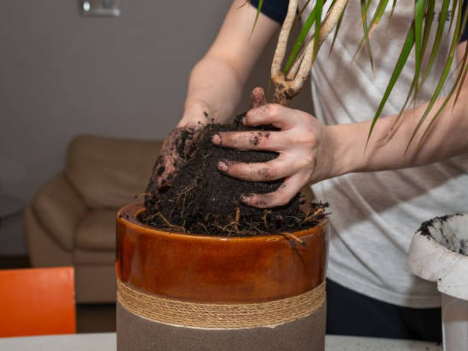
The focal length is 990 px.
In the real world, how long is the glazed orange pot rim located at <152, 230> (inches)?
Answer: About 11.4 inches.
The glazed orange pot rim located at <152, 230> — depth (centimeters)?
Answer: About 131.4 centimeters.
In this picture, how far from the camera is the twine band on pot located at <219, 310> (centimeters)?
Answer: About 129.4 centimeters.
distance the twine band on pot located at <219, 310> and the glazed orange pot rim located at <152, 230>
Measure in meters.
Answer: About 0.138 meters.
